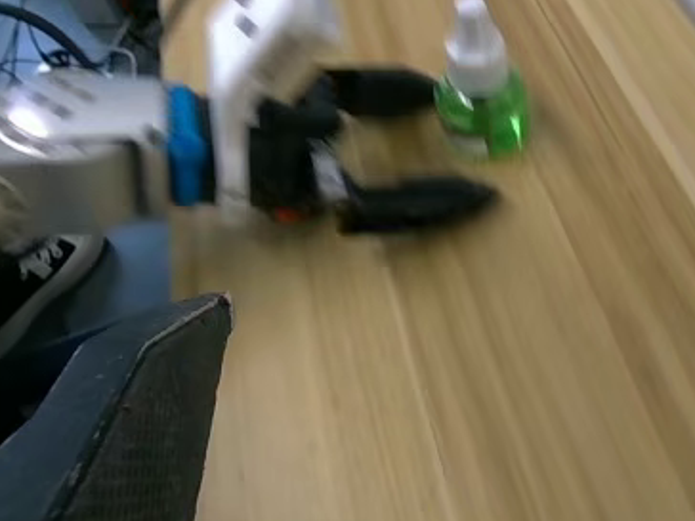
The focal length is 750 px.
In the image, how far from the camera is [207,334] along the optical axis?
96mm

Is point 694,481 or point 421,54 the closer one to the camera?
point 694,481

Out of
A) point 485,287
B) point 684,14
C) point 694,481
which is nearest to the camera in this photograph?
point 694,481

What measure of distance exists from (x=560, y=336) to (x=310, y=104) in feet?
0.462

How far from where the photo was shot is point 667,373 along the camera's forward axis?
0.262 meters

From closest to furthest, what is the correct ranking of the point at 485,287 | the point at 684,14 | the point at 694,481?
1. the point at 694,481
2. the point at 485,287
3. the point at 684,14

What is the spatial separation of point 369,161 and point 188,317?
10.77 inches

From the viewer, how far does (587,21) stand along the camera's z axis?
380 mm

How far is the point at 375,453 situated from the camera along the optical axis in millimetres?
271

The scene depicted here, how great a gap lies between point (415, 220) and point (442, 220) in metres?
0.012

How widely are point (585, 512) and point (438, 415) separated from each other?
0.061 m

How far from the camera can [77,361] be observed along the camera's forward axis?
0.079 meters

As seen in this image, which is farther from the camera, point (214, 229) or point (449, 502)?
point (214, 229)

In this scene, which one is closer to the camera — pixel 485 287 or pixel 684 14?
pixel 485 287

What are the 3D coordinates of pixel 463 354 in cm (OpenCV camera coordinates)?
(4.5, 3.6, 28.5)

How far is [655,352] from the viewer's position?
0.878 feet

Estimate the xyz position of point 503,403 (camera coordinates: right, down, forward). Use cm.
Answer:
(5.7, 5.3, 27.0)

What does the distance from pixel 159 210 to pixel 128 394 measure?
272 millimetres

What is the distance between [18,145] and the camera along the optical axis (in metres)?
0.301

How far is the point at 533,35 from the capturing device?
0.382 metres

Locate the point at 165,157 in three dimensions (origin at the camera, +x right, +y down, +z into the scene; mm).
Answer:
(-75, -43, 318)

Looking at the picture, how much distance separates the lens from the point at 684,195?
0.304 m

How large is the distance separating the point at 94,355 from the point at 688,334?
0.244 m
